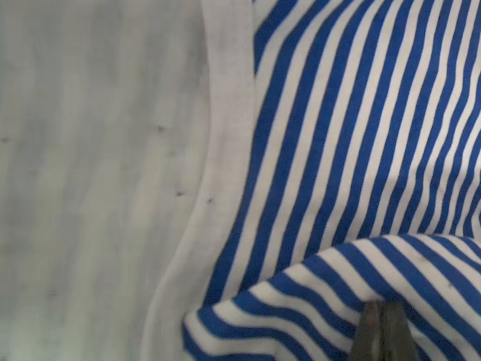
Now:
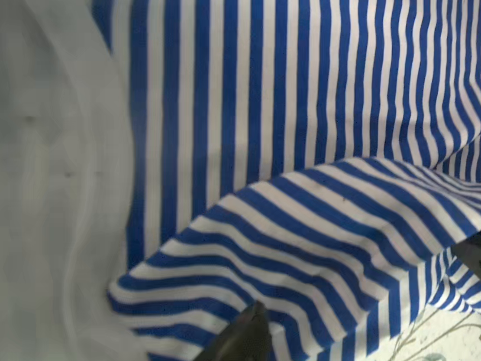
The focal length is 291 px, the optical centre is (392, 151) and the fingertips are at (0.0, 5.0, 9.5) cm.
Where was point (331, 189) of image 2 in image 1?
[437, 268]
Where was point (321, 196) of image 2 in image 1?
[426, 273]
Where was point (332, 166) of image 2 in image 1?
[434, 240]
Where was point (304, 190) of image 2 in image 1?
[408, 261]
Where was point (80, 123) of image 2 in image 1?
[206, 145]
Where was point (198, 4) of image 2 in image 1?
[340, 46]
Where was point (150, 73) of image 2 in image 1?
[280, 105]
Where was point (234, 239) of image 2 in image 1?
[324, 297]
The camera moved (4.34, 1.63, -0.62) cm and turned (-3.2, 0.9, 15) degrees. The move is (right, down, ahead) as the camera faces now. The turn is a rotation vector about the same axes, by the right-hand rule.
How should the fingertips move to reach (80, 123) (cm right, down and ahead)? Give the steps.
Same point in image 1: (206, 145)
Lens distortion: small
With the camera's turn undone = (206, 145) rotated by (3.2, -0.9, -15) degrees = (203, 178)
Shift in x = 203 - 80 = 123 px
Pixels from centre = 203 - 392 = -189 px
Depth = (focal length * move right - pixels from centre * move ahead) / shift = (291 * 4.34 - (-189) * (-0.62)) / 123 = (1262.94 - 117.18) / 123 = 1145.76 / 123 = 9.3 cm
Right of the camera = (x - centre x) * depth / focal length = (80 - 392) * 9.3 / 291 = -10.0 cm
Down from the camera = (y - centre y) * depth / focal length = (123 - 151) * 9.3 / 291 = -0.9 cm
Offset = (right, down, depth) - fingertips = (-10.0, -0.9, 9.3) - (0.0, 5.0, 9.5) = (-10.0, -5.9, -0.2) cm
Is that point where the fingertips would close? no
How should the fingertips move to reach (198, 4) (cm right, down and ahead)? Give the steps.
Same point in image 1: (340, 46)
Lens distortion: small
With the camera's turn undone = (340, 46) rotated by (3.2, -0.9, -15) degrees = (306, 45)
Shift in x = 306 - 198 = 108 px
Pixels from centre = 306 - 392 = -86 px
Depth = (focal length * move right - pixels from centre * move ahead) / shift = (291 * 4.34 - (-86) * (-0.62)) / 108 = (1262.94 - 53.32) / 108 = 1209.62 / 108 = 11.2 cm
Right of the camera: about -7.5 cm
Down from the camera: about -5.3 cm
Offset = (right, down, depth) - fingertips = (-7.5, -5.3, 11.2) - (0.0, 5.0, 9.5) = (-7.5, -10.3, 1.7) cm
Is that point where the fingertips would close? no
